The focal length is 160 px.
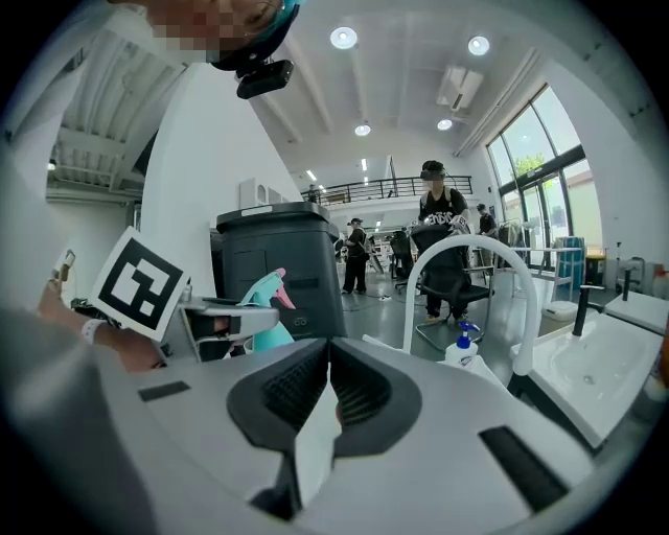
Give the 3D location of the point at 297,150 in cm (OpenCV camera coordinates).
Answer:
(-133.5, -416.3, 501.9)

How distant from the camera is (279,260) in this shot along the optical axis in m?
0.610

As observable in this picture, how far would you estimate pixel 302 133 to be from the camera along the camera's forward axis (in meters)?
4.568

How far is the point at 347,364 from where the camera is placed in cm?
8.5

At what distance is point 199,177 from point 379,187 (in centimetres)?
540.0

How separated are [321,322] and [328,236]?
368 mm

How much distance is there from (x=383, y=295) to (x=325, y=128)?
18.227ft

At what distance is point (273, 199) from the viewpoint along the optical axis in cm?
215.0

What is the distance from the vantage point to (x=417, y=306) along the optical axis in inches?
78.43

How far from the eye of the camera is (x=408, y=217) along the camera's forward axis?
17.027 feet

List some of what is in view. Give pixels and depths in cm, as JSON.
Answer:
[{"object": "faucet", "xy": [470, 239], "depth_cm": 17.1}]

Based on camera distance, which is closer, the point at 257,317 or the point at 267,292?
the point at 257,317

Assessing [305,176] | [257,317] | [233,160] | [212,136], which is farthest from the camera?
[305,176]

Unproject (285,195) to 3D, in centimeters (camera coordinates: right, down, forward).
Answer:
(-92.8, -132.3, 286.1)

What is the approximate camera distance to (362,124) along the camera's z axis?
383.8 centimetres

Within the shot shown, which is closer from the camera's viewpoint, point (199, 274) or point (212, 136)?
point (199, 274)

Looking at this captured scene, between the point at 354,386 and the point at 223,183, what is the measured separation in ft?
7.060

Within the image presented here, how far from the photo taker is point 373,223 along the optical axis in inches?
225.32
